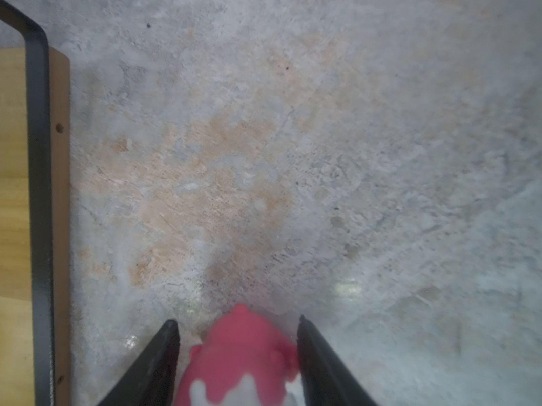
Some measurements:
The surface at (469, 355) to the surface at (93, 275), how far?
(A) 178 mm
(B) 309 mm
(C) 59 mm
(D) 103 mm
(A)
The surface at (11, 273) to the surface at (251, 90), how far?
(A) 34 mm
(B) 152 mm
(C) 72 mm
(B)
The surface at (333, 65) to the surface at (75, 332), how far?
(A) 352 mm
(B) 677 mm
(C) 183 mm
(C)
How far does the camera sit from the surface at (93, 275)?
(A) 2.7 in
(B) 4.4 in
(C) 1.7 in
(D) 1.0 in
(B)
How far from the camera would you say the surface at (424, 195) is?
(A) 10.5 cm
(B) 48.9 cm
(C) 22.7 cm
(A)
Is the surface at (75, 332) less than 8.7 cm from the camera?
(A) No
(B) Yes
(A)
